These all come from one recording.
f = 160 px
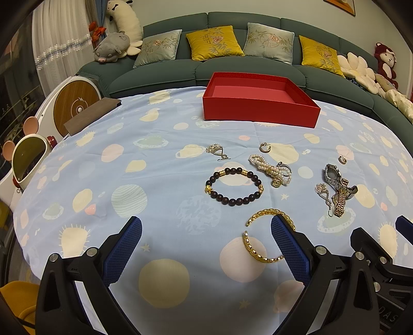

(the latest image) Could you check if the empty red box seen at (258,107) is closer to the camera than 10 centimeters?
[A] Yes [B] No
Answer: [B]
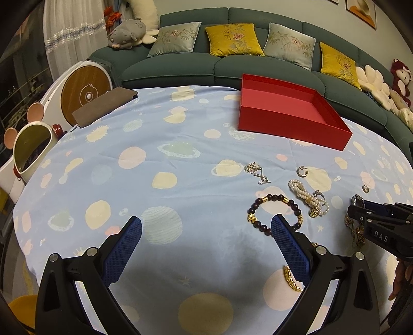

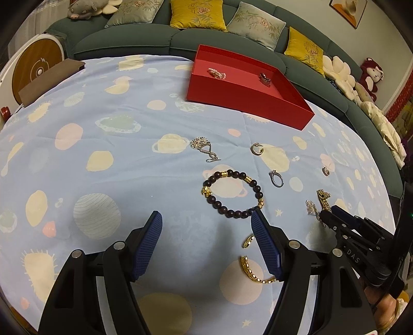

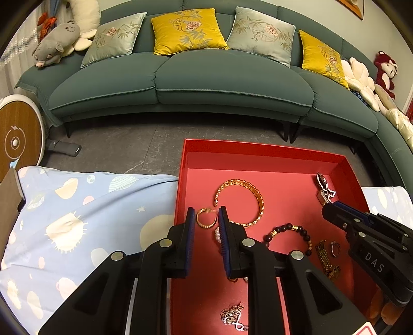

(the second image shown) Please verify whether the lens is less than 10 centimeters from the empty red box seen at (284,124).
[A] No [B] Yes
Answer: [A]
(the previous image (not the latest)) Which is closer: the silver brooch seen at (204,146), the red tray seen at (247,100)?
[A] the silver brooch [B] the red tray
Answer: [A]
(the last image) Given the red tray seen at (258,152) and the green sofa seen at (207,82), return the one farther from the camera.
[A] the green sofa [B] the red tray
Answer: [A]
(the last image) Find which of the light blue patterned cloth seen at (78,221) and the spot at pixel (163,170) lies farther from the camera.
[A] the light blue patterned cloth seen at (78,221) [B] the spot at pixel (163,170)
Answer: [B]
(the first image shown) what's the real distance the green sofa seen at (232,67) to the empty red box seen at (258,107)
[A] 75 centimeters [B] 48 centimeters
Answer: [A]
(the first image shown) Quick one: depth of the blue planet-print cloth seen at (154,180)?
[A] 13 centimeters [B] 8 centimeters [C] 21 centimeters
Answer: [C]
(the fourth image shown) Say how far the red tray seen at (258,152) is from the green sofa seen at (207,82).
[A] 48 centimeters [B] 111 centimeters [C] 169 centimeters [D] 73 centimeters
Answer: [A]
